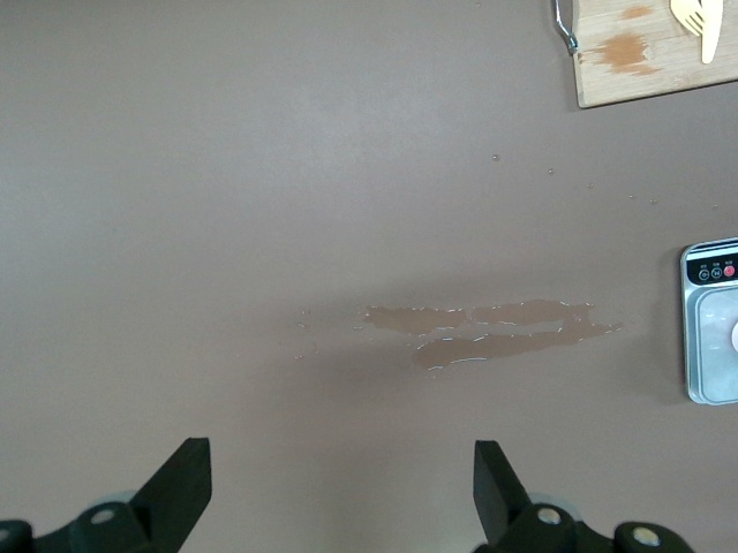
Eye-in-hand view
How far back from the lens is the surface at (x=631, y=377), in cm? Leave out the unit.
57.0
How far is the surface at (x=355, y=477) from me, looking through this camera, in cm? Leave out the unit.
60.0
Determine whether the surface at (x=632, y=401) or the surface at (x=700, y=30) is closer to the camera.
surface at (x=700, y=30)
